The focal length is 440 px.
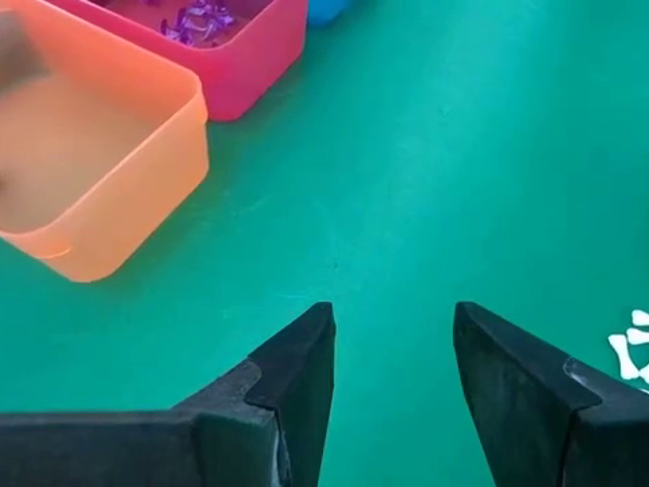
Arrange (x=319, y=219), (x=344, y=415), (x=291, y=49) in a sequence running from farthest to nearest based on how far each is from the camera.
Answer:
(x=291, y=49) > (x=319, y=219) > (x=344, y=415)

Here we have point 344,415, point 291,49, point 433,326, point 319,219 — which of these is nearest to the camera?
point 344,415

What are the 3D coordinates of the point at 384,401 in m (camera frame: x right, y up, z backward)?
(0.031, -0.082, -0.224)

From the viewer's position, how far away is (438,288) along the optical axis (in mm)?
257

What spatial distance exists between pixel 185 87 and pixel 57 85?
5.64 inches

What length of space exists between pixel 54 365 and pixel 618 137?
40.7 centimetres

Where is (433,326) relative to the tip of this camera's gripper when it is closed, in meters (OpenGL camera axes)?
(0.044, -0.027, -0.137)

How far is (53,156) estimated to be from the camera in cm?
30.4

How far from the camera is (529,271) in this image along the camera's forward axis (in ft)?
0.86

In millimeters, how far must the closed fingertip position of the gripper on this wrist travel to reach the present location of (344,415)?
131

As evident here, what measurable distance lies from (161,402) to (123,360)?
0.03 metres

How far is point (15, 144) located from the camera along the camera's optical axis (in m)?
0.31

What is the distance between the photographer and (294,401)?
0.07m

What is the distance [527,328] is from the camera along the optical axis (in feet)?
0.80

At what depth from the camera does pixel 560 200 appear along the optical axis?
29.2 cm

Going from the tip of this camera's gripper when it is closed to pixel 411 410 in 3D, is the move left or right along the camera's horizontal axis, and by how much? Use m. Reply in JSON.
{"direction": "right", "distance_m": 0.027}

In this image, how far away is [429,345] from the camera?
240mm

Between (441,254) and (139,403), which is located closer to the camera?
(139,403)

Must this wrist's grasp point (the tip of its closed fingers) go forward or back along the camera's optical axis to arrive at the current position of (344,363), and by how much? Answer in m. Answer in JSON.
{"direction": "forward", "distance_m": 0.126}

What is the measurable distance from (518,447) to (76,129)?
33.9cm

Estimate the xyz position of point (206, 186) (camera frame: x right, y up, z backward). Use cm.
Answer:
(-7.7, 3.8, -29.5)

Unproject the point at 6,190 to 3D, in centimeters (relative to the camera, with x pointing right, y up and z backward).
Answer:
(-20.1, 3.4, -28.9)

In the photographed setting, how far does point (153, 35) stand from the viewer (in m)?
0.28

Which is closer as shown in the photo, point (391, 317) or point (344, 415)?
point (344, 415)

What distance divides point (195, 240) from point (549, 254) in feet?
0.73

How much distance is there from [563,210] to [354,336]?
170 millimetres

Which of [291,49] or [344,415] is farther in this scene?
[291,49]
